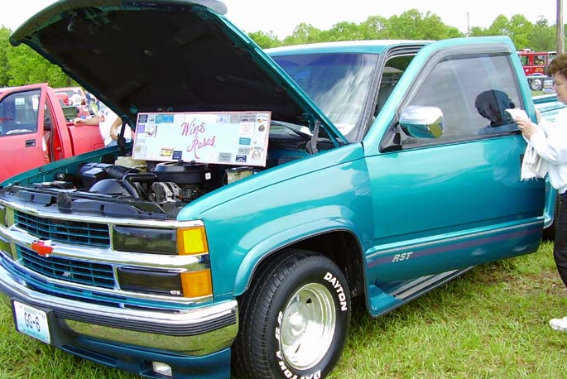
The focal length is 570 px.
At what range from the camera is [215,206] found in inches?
102

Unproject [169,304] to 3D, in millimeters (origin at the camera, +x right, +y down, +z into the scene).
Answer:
(-513, 519, 2553)

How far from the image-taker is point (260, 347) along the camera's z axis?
276cm

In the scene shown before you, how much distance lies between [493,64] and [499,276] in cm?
181

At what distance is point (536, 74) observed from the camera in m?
44.0

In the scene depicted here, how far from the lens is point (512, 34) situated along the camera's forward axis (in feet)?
254

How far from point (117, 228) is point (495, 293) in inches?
119

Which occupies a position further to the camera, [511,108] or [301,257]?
[511,108]

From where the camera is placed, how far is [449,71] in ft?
12.3

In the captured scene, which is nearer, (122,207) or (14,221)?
(122,207)

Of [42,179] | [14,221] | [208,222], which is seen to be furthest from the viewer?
[42,179]

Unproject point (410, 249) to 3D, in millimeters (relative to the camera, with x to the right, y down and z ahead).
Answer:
(776, 368, 3464)

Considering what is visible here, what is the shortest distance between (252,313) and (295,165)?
78 centimetres

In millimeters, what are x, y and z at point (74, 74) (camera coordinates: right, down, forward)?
(-1478, -812, 4045)

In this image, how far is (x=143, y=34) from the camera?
3.46m

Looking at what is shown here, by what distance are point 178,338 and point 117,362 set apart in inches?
18.8

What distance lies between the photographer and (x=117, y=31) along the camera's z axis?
349 cm

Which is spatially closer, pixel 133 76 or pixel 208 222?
pixel 208 222

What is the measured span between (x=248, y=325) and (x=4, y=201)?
1.70 meters

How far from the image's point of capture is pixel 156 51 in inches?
145

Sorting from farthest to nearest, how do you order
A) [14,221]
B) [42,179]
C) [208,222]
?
[42,179] > [14,221] > [208,222]

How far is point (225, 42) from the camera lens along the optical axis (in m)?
3.09

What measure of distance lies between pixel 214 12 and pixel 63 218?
1.23 m
